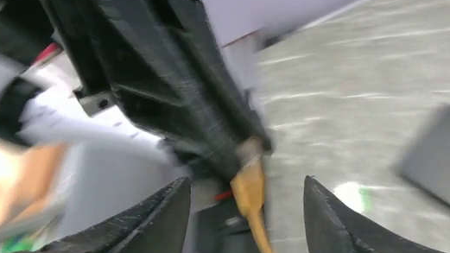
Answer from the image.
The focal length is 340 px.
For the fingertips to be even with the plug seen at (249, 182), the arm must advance 1.1 cm.
